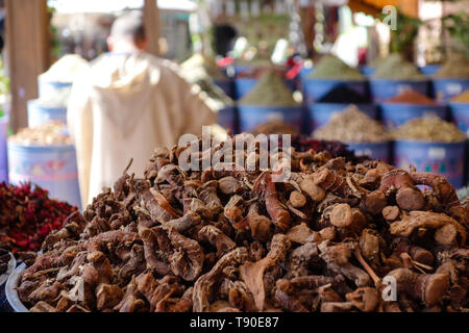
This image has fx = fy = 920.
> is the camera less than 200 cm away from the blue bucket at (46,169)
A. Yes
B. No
B
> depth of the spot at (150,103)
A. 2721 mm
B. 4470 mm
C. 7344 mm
B
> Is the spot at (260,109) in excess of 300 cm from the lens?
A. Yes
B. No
A
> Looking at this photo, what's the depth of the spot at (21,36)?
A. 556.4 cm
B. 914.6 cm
A
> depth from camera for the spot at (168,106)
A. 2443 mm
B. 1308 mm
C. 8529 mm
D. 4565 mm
D
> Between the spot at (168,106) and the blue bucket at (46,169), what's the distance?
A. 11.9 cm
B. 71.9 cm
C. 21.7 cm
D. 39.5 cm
B
